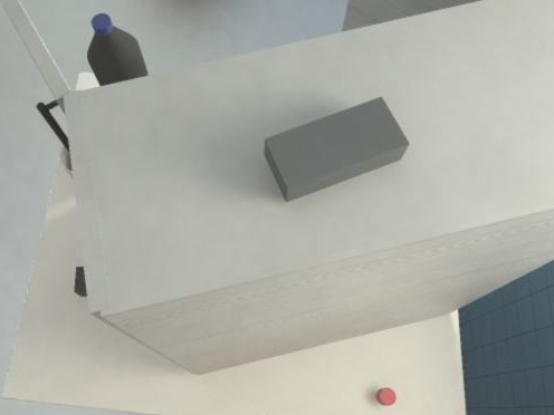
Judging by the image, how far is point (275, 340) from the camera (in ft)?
2.34

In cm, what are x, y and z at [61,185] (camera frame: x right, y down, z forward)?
(-41.8, -4.1, 102.5)

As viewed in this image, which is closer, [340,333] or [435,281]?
[435,281]

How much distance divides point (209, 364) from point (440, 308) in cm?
34.5

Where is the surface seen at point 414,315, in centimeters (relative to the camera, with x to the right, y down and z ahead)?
(19.9, 15.6, 84.1)

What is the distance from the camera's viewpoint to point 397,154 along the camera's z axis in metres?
0.37

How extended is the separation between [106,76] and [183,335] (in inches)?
20.54

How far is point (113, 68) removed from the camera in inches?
33.05

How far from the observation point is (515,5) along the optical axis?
0.44 m

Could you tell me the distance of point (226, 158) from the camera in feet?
1.26

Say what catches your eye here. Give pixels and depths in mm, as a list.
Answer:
- block (334, 148): 361 mm

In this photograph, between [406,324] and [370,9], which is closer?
[370,9]

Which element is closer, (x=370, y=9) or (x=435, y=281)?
(x=435, y=281)

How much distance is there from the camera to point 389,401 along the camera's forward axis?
35.10 inches

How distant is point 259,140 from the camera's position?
389 millimetres

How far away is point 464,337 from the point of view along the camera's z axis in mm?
1314

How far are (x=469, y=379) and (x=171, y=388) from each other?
693 millimetres

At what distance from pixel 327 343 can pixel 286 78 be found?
0.62 metres
